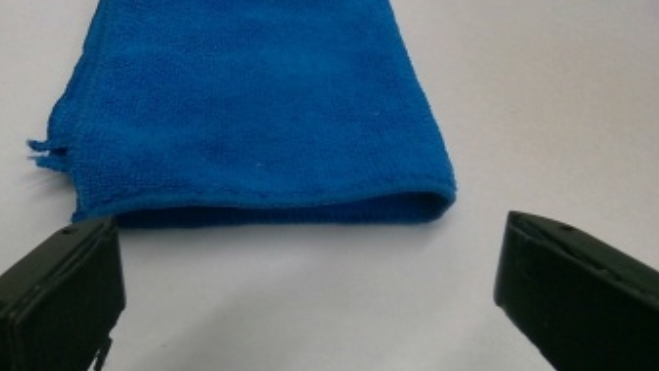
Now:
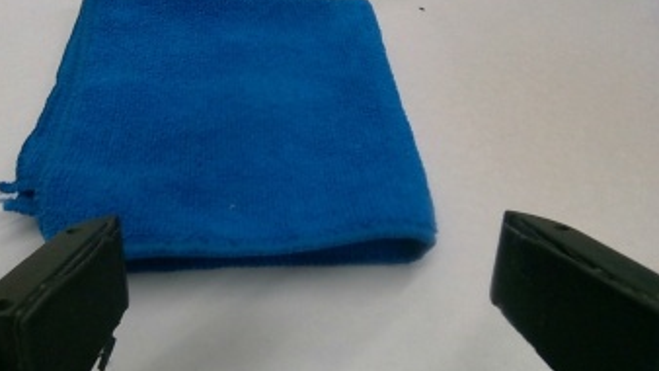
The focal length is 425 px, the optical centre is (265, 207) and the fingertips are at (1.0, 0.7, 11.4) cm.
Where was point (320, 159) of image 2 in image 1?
[341, 124]
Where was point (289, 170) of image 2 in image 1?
[312, 134]
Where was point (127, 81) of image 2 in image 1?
[152, 51]
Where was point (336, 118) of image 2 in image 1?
[354, 88]
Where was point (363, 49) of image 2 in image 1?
[378, 27]
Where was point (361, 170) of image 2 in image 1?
[381, 134]
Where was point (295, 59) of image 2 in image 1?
[312, 36]
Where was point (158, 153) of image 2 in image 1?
[185, 116]
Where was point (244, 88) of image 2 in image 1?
[265, 61]
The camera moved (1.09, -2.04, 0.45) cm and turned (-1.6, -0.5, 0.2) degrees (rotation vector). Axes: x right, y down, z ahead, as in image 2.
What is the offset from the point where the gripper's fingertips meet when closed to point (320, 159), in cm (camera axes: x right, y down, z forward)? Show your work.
Match in image 1: (341, 124)
Lens distortion: small
Without the rotation = (341, 124) rotated by (1.6, 0.5, -0.2) degrees = (345, 111)
Shift in y = 111 - 159 = -48 px
Pixels from centre = 111 - 207 = -96 px
Depth = (focal length * move down - pixels from centre * move ahead) / shift = (425 * (-2.04) - (-96) * 0.45) / (-48) = (-867 - (-43.2)) / (-48) = -823.8 / (-48) = 17.2 cm
Right of the camera = (x - centre x) * depth / focal length = (320 - 265) * 17.2 / 425 = 2.2 cm
Down from the camera = (y - centre y) * depth / focal length = (159 - 207) * 17.2 / 425 = -1.9 cm
Offset = (right, down, depth) - fingertips = (2.2, -1.9, 17.2) - (1.0, 0.7, 11.4) = (1.2, -2.6, 5.8) cm
Between the fingers? no
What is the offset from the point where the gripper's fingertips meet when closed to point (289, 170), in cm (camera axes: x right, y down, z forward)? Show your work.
Match in image 1: (312, 134)
Lens distortion: small
Without the rotation = (312, 134) rotated by (1.6, 0.5, -0.2) degrees = (316, 121)
Shift in y = 121 - 170 = -49 px
Pixels from centre = 121 - 207 = -86 px
Depth = (focal length * move down - pixels from centre * move ahead) / shift = (425 * (-2.04) - (-86) * 0.45) / (-49) = (-867 - (-38.7)) / (-49) = -828.3 / (-49) = 16.9 cm
Right of the camera = (x - centre x) * depth / focal length = (289 - 265) * 16.9 / 425 = 1.0 cm
Down from the camera = (y - centre y) * depth / focal length = (170 - 207) * 16.9 / 425 = -1.5 cm
Offset = (right, down, depth) - fingertips = (1.0, -1.5, 16.9) - (1.0, 0.7, 11.4) = (0.0, -2.2, 5.5) cm
Between the fingers? no
